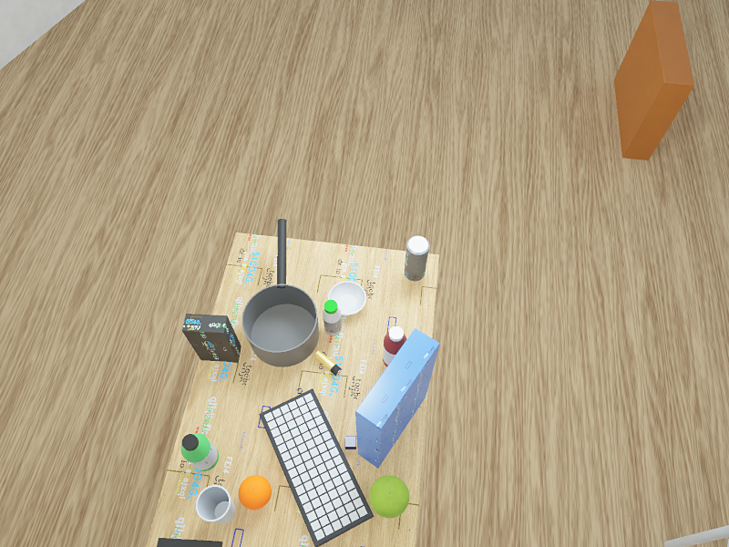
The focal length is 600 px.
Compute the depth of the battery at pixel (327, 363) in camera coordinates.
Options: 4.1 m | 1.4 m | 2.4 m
1.4 m

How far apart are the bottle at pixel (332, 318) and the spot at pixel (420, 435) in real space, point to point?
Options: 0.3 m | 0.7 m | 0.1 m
0.3 m

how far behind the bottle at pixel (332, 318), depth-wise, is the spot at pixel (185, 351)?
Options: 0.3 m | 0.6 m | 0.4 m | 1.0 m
1.0 m

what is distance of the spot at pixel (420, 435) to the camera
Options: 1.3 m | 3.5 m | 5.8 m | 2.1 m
1.3 m

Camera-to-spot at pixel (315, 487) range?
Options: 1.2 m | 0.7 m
1.2 m

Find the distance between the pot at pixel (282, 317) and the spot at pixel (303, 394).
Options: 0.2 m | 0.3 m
0.2 m

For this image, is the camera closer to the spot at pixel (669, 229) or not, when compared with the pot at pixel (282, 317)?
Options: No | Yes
No

